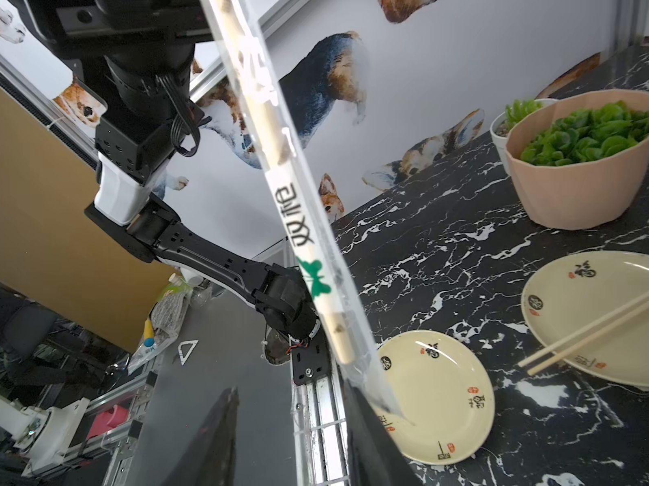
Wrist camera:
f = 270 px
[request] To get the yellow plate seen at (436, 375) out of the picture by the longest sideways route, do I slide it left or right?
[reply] left
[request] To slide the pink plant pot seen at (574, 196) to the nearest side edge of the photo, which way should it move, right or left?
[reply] right
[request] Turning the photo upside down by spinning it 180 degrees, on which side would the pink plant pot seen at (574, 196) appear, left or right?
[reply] left
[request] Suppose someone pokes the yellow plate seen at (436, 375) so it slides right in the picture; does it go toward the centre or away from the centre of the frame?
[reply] away from the centre
